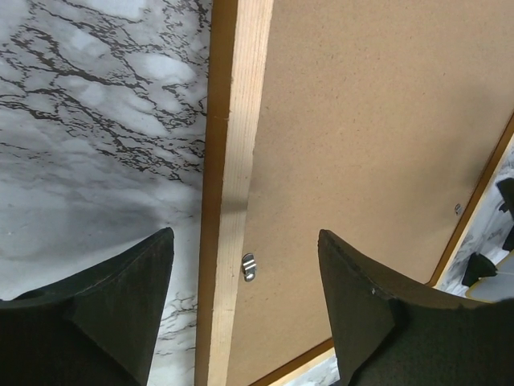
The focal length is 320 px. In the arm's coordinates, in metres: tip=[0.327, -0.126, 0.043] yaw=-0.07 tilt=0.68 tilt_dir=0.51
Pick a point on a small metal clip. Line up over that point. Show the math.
Small metal clip: at (250, 268)
Spot straight below the gripper: (235, 227)
Error right in the image ≈ 0.016 m
Error up in the image ≈ -0.044 m
Image right, in the arm's axes = (cos(yaw), sin(yaw)) = (cos(-0.07), sin(-0.07)) = (0.998, -0.070)
Image up, in the arm's axes = (-sin(yaw), cos(yaw)) = (0.070, 0.998)
Move = error right × image right + error up × image up = 0.016 × (0.998, -0.070) + (-0.044) × (0.070, 0.998) = (0.013, -0.045) m
New position = tip + move = (0.327, -0.126) + (0.013, -0.045) = (0.340, -0.171) m
Length of the move = √(0.013² + (-0.045)²) = 0.047 m
Lined up before moving (within 0.02 m)? 0.047 ≥ 0.02, so no
